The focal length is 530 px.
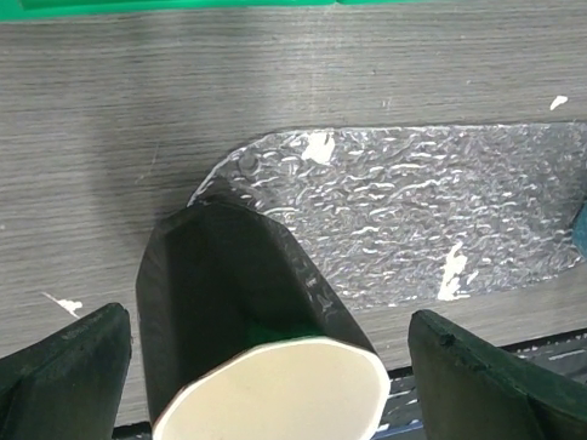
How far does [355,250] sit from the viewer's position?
0.977 feet

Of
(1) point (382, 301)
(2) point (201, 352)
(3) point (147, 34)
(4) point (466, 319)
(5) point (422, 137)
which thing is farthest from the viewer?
(4) point (466, 319)

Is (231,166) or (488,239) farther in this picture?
(488,239)

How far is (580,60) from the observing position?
28.4cm

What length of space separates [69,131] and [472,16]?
187mm

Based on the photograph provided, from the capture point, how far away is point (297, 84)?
9.39 inches

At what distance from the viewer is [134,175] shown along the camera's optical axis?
9.22 inches

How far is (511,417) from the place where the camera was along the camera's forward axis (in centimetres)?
8.3

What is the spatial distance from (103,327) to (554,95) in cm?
26.8

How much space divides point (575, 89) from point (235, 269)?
224mm

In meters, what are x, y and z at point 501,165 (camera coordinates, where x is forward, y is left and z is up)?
(0.301, -0.117, 0.030)

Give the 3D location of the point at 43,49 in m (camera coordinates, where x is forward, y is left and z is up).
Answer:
(0.197, 0.094, 0.064)

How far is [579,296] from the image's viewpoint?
1.312ft

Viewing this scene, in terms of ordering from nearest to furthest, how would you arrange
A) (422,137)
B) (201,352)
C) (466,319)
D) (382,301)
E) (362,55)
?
(201,352)
(362,55)
(422,137)
(382,301)
(466,319)

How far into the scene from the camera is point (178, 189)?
0.246m

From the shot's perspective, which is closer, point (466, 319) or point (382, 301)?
point (382, 301)

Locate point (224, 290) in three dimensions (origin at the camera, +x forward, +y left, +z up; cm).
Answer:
(17.3, 2.3, -2.3)

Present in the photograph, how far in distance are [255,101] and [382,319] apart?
174 mm

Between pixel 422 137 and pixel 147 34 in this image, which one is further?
pixel 422 137

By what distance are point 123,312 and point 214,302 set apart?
0.037 m

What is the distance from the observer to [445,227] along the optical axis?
31.2 cm

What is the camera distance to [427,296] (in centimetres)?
33.9

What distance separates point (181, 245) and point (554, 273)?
284 mm
